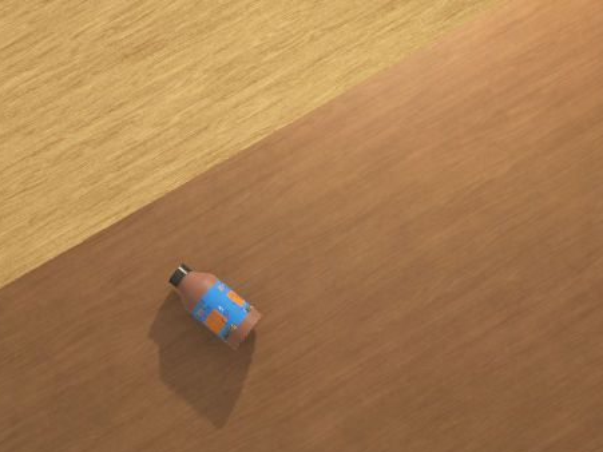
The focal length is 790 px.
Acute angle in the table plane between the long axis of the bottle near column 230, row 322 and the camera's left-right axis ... 39 deg
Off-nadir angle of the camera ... 9 deg
